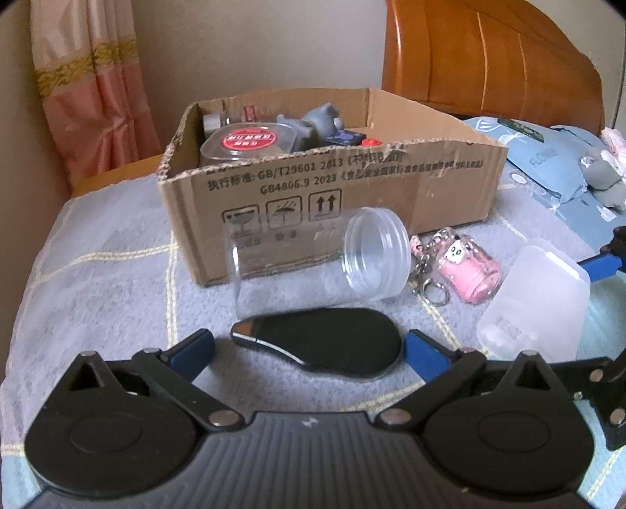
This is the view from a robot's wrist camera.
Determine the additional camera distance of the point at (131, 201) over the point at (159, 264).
About 63 mm.
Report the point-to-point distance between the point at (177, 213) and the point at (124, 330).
About 82 mm.
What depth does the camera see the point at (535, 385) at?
About 66 mm.
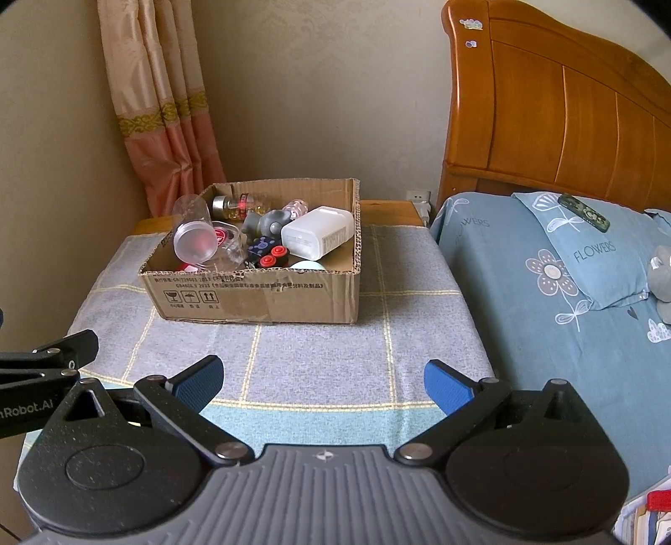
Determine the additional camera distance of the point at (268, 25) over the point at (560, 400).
About 618 mm.
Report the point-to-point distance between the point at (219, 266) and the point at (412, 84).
About 823 mm.
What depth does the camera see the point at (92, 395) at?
About 69 mm.
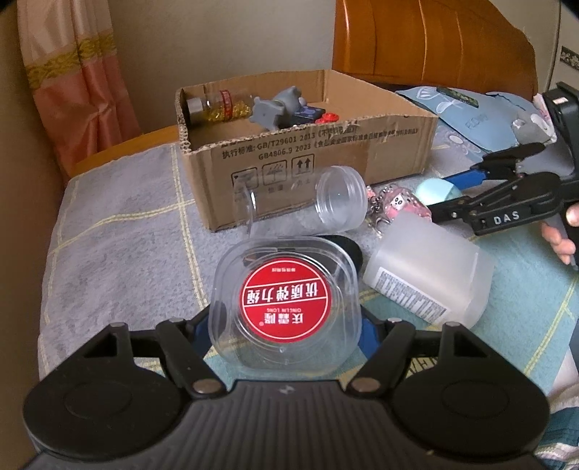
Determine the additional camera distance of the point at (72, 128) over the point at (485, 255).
About 289 mm.
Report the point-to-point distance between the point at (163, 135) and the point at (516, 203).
About 440 mm.
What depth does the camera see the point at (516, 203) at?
About 137 mm.
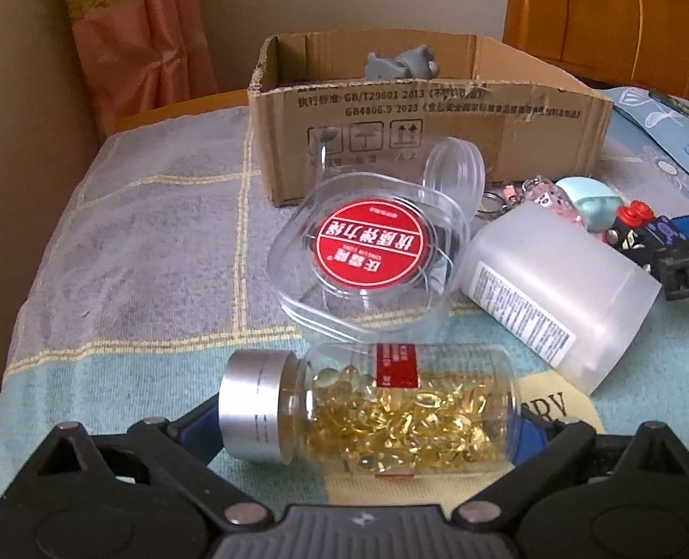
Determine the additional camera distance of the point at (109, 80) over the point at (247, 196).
About 293 mm.
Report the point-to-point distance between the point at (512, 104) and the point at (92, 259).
About 281 mm.
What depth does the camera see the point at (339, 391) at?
About 117 mm.
